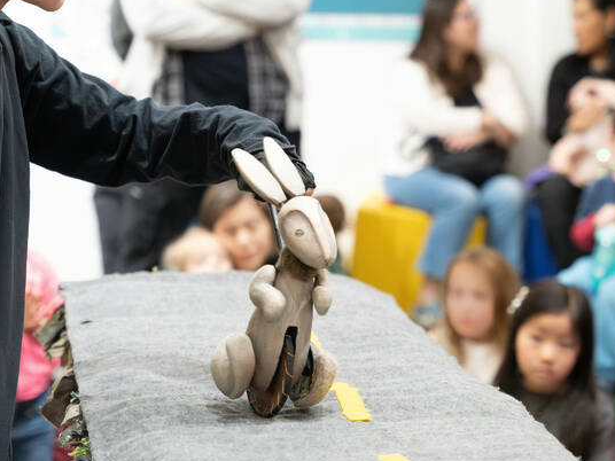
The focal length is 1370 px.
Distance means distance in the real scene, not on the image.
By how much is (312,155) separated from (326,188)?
0.19 meters

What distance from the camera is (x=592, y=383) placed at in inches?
137

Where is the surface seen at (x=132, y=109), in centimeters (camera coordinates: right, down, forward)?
(-26, -18, 207)

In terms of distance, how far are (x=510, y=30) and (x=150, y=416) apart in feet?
13.8

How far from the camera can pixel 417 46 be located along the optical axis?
5367mm

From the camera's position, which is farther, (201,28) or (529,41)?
(529,41)

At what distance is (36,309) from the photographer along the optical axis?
363cm

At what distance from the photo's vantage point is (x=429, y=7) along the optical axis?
5.33 metres

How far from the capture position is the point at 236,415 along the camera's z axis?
1.88 m

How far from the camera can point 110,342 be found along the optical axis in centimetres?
220

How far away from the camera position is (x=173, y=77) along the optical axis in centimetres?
474

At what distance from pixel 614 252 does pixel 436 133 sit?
3.40ft

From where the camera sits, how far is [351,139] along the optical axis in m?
6.14

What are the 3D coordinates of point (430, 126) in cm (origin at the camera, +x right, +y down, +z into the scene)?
(47, -40, 525)

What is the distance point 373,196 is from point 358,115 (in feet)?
2.19

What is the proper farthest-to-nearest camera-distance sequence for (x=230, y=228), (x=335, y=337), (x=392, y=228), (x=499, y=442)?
(x=392, y=228)
(x=230, y=228)
(x=335, y=337)
(x=499, y=442)

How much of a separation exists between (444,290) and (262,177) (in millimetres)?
2397

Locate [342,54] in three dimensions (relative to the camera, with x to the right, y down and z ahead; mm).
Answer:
(154, -777, 6049)

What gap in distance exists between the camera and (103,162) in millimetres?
2087

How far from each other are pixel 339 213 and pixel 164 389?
290 cm

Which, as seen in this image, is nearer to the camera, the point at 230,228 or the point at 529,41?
the point at 230,228

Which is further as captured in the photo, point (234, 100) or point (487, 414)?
point (234, 100)

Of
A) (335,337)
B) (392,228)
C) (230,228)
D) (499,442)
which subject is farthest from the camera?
(392,228)
